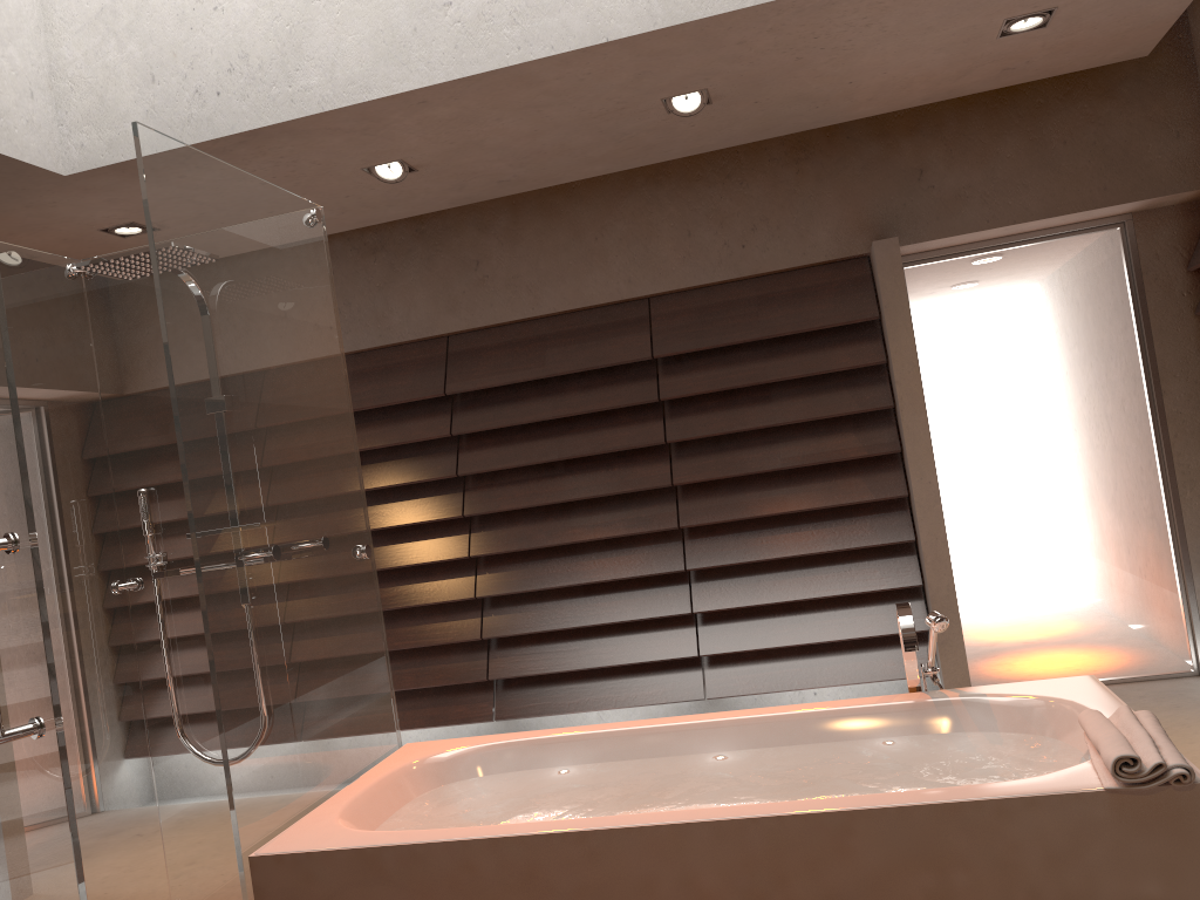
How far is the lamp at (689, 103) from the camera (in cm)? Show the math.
Edges: (666, 109), (710, 99)
True size ≈ 16.0 cm
Apparent size = √((710 − 666)² + (109 − 99)²) = 45 px
Focal length ≈ 1040 px
Depth = focal length × true size / apparent size = 1040 × 16.0 / 45 = 369.8 cm
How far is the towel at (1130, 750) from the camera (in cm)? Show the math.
Edges: (1079, 715), (1194, 781)
True size ≈ 26.8 cm
Apparent size = √((1194 − 1079)² + (781 − 715)²) = 133 px
Depth = focal length × true size / apparent size = 1040 × 26.8 / 133 = 209.6 cm
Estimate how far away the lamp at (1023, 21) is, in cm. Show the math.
Edges: (1001, 29), (1051, 17)
True size ≈ 17.2 cm
Apparent size = √((1051 − 1001)² + (29 − 17)²) = 51 px
Depth = focal length × true size / apparent size = 1040 × 17.2 / 51 = 350.7 cm
